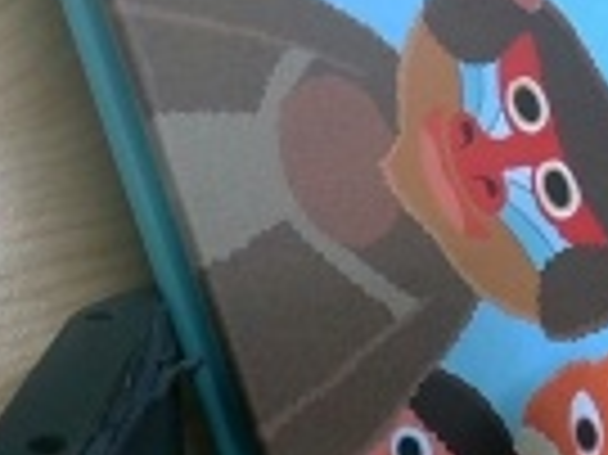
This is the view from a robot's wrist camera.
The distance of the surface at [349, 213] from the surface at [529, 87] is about 39 millimetres.
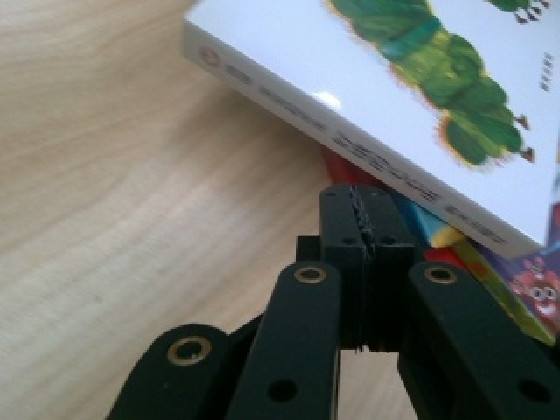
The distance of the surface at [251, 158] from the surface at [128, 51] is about 63 millimetres.
